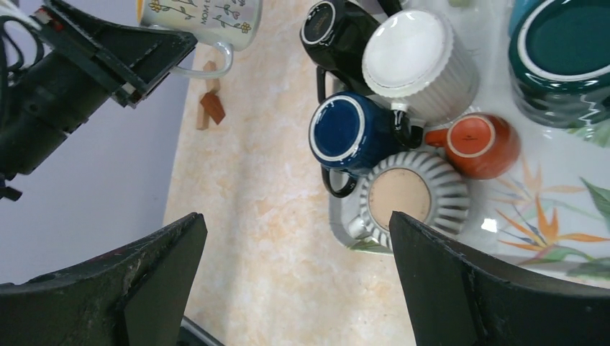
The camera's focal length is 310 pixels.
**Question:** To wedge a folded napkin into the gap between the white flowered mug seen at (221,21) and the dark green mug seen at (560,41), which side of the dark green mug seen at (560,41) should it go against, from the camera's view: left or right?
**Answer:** left

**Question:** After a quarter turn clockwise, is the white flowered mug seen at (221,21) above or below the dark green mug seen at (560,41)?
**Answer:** above

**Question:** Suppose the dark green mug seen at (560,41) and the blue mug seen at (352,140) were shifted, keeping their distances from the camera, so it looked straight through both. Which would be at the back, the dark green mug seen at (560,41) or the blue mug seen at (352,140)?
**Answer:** the blue mug

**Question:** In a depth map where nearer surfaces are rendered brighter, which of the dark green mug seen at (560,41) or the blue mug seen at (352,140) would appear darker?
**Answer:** the blue mug

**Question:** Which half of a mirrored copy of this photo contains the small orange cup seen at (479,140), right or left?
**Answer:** left

